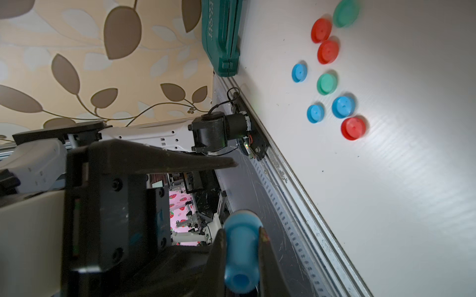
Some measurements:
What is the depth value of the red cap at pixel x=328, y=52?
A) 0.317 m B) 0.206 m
B
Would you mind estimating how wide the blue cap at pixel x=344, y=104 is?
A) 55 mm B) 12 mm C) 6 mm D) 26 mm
D
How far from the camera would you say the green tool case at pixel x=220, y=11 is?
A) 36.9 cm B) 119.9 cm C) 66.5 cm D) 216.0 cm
A
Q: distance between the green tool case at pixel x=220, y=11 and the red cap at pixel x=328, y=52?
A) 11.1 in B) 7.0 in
A
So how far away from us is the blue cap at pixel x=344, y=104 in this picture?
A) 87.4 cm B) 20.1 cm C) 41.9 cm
B
